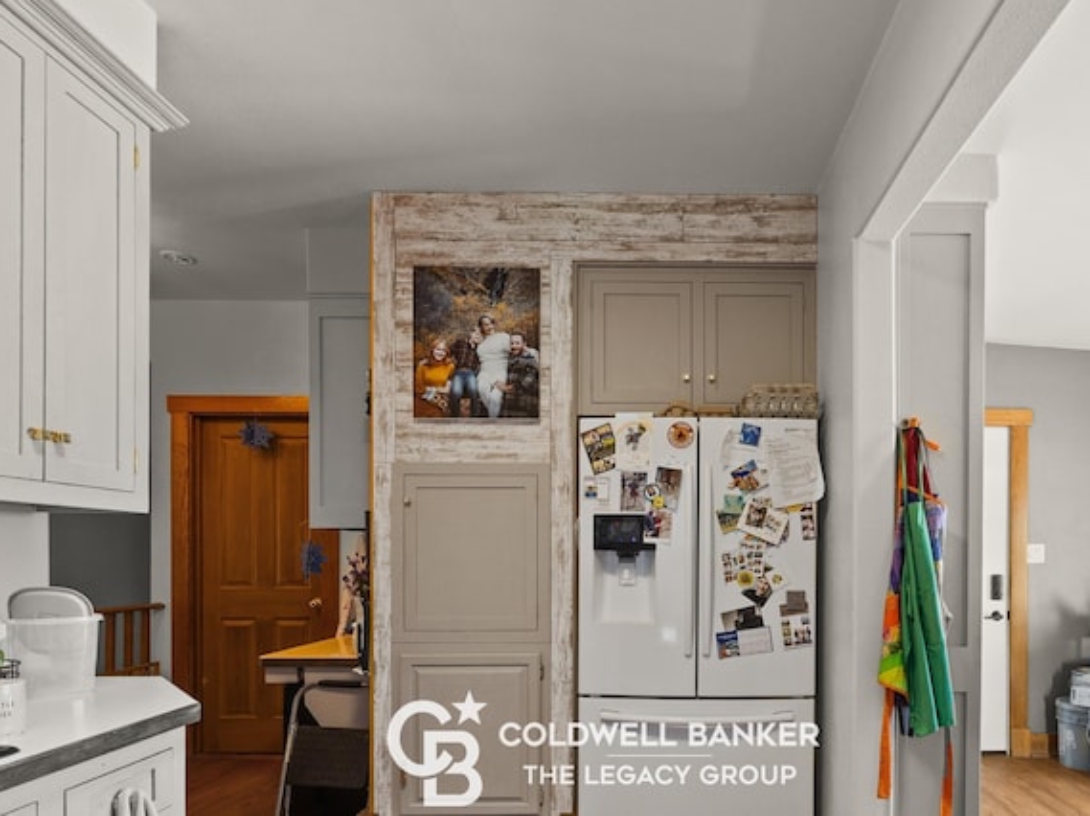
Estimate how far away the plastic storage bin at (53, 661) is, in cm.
277.7
